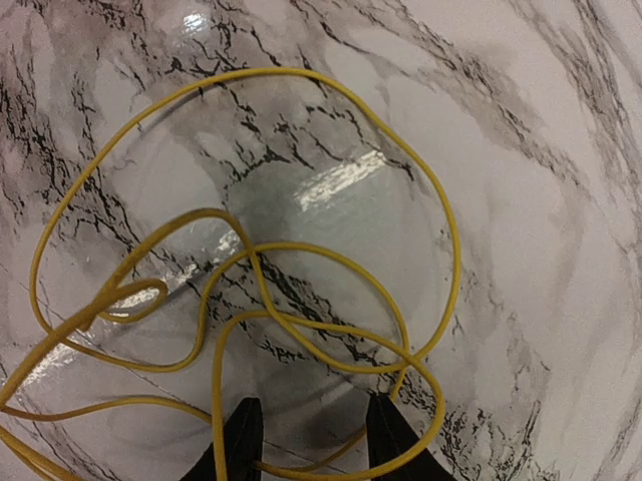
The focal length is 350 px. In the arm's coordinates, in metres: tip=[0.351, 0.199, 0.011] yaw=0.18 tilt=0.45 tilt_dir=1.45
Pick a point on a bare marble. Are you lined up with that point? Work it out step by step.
Bare marble: pixel (516, 94)
Going straight down, the gripper lands at: (314, 408)
Gap right in the picture ≈ 0.075 m
Gap up in the picture ≈ 0.102 m
Picture right, in the arm's axes = (cos(yaw), sin(yaw)) = (cos(0.18), sin(0.18)) = (0.984, 0.179)
Picture up, in the arm's axes = (-sin(yaw), cos(yaw)) = (-0.179, 0.984)
Move = gap right × picture right + gap up × picture up = 0.075 × (0.984, 0.179) + 0.102 × (-0.179, 0.984) = (0.056, 0.114) m
New position = tip + move = (0.351, 0.199) + (0.056, 0.114) = (0.407, 0.313) m
Distance to move = √(0.056² + 0.114²) = 0.127 m
Lined up (within 0.02 m)? 0.127 ≥ 0.02, so no
